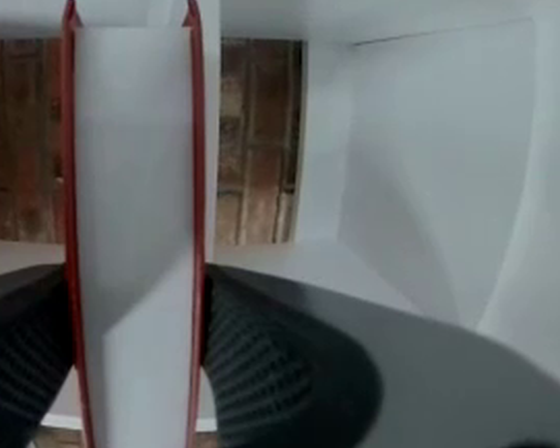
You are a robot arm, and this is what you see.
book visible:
true
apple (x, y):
apple not found
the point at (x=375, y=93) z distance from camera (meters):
0.369
